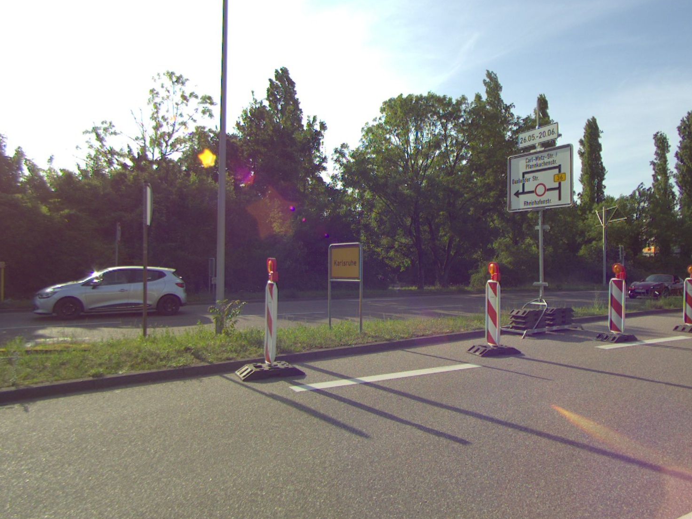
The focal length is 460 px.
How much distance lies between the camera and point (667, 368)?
6304 millimetres

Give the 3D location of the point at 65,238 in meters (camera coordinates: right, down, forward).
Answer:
(-11.22, -0.78, 19.10)

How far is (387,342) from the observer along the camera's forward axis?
26.8ft

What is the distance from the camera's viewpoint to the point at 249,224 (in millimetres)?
25073

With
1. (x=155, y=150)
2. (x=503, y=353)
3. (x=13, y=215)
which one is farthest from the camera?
(x=155, y=150)

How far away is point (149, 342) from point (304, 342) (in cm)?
237

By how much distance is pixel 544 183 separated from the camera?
10015 millimetres

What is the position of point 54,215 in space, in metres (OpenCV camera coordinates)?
(-11.90, -1.72, 19.54)

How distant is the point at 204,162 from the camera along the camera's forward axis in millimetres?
37800

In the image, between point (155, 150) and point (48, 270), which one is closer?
point (48, 270)

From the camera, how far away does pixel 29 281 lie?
18.4m

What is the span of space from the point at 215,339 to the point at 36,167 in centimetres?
1961

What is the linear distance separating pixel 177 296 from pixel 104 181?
1209cm

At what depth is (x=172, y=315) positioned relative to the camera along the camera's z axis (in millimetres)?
13723

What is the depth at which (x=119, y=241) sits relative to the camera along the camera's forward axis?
1992cm

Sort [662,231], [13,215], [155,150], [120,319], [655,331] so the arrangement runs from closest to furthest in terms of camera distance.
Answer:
[655,331]
[120,319]
[13,215]
[155,150]
[662,231]

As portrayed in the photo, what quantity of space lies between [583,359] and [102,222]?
67.1 ft

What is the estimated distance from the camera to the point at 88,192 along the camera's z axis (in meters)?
22.2

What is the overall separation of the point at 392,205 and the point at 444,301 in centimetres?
1187

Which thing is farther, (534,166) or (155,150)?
(155,150)

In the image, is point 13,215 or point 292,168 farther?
point 292,168

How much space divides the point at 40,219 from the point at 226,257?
781cm

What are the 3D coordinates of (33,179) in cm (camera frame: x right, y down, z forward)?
(-1553, -385, 2381)
